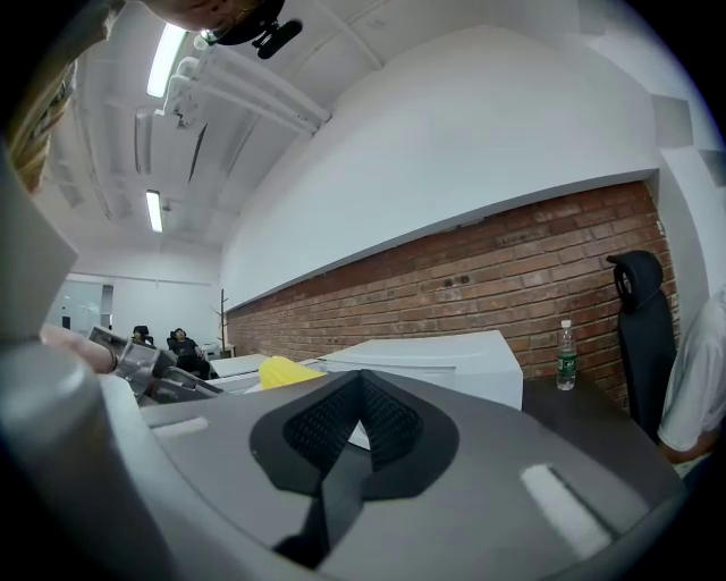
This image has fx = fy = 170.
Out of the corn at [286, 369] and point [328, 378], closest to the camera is point [328, 378].
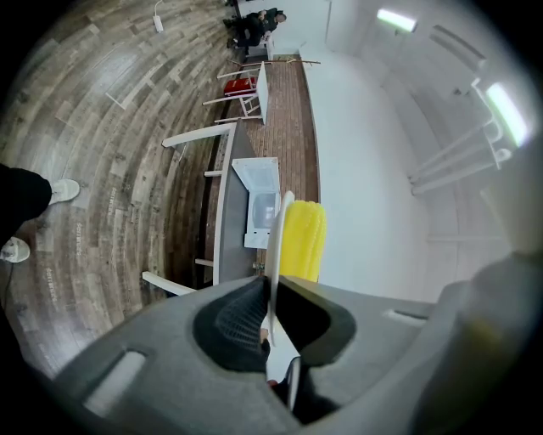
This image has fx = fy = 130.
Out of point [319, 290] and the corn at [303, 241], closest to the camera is point [319, 290].
